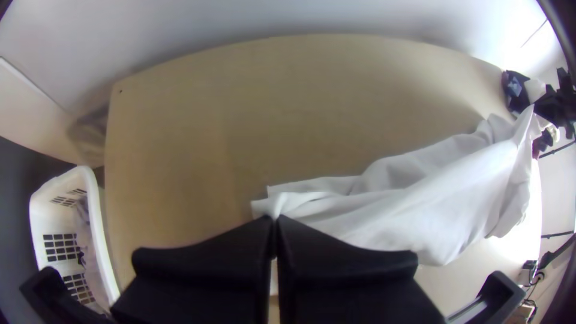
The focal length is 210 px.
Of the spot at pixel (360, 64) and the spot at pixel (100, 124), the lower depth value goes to the spot at pixel (360, 64).
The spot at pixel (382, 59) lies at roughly twenty-seven centimetres from the camera.
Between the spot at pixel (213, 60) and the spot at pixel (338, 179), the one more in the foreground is the spot at pixel (338, 179).
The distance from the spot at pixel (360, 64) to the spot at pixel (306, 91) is eleven centimetres.
